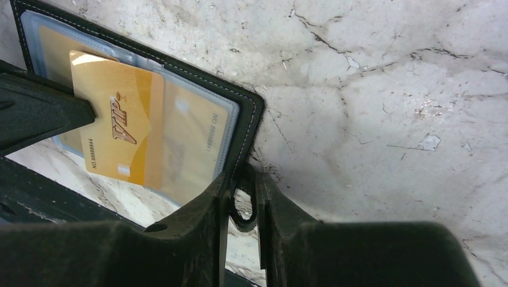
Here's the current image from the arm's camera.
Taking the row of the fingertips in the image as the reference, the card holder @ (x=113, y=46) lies above it.
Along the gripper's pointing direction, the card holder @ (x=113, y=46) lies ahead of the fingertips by 5 cm.
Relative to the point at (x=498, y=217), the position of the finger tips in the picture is higher.
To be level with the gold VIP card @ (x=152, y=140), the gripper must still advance 2 cm.
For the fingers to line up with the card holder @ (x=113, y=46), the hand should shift 7 cm to the left.
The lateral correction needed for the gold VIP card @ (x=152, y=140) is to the left.
